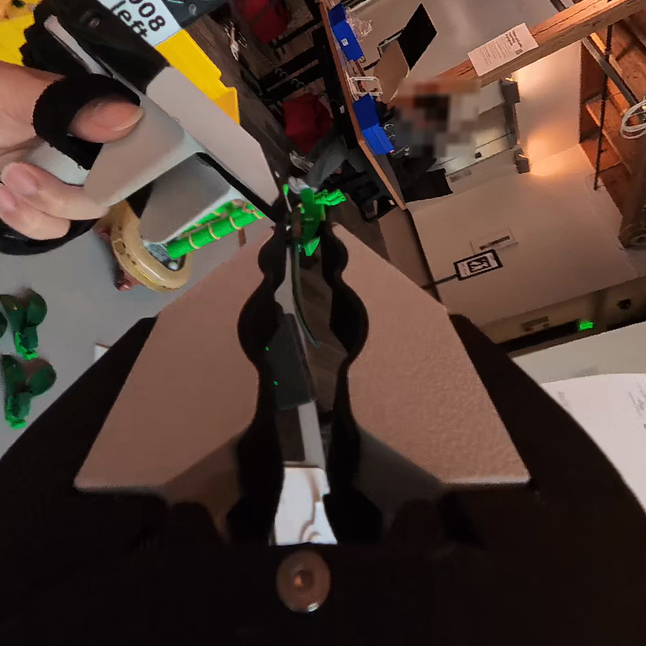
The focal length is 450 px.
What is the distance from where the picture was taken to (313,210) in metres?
0.15

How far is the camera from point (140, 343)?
0.09 metres

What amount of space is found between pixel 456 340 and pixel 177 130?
12.9 centimetres

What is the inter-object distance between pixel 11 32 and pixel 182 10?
214mm

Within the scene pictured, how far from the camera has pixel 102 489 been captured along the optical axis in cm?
6.6

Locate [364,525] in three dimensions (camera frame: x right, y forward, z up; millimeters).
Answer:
(44, 542, -222)

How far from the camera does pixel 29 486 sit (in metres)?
0.07

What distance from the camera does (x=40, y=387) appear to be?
348 millimetres

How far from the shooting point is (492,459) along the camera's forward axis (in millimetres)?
71

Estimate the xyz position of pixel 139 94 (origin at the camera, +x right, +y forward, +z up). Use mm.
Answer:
(-74, 167, 92)

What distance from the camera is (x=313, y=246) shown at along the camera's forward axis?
15.1 cm

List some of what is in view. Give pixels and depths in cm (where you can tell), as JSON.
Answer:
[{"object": "bright green bamboo stalk", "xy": [216, 229], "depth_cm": 43.8}, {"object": "tape roll", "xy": [144, 260], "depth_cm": 42.9}, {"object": "dark green leaf", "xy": [300, 286]}]

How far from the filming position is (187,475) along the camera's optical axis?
6.8 centimetres

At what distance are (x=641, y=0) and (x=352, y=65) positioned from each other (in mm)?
2035
